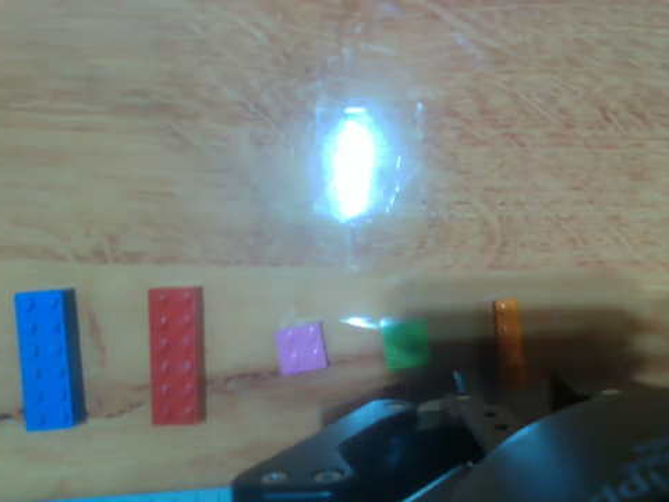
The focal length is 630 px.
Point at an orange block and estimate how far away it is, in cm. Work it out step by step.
Position in the image: (508, 339)
Opposite edges: (504, 299), (514, 390)
Apparent span = √((514 − 504)² + (390 − 299)²) = 92 px
True span ≈ 3.5 cm
Depth = focal length × true span ÷ apparent span = 630 × 3.5 ÷ 92 = 24.0 cm
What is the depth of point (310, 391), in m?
0.234
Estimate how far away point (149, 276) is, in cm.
23.1
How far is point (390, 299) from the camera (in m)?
0.235
